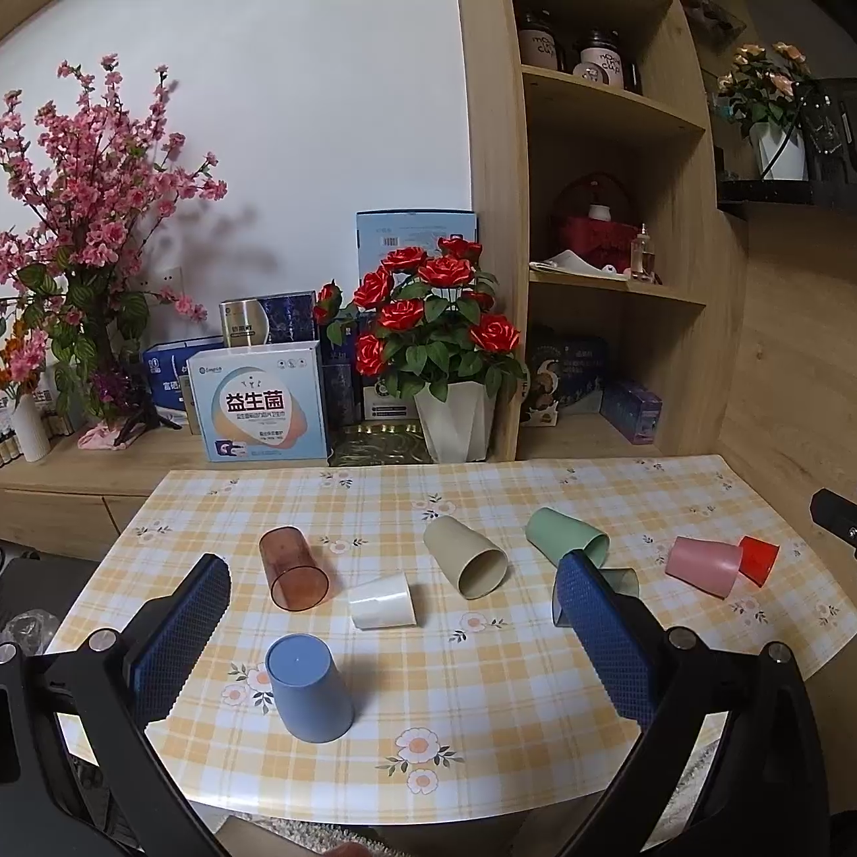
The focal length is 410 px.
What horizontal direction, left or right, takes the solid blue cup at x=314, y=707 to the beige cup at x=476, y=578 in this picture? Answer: Right
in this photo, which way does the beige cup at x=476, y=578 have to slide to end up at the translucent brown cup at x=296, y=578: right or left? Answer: Left
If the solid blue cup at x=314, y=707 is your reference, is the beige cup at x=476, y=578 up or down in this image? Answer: Up
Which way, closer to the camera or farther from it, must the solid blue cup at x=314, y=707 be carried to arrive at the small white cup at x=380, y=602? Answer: Farther
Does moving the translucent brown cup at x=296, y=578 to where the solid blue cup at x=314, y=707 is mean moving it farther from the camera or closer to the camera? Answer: Closer
